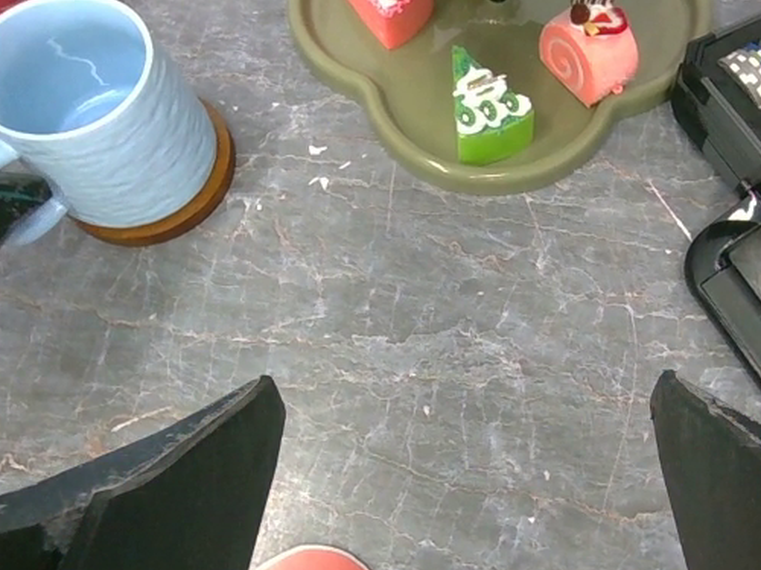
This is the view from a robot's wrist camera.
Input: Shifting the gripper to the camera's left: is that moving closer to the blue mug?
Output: Yes
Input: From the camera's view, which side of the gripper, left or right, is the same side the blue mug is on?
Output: Left
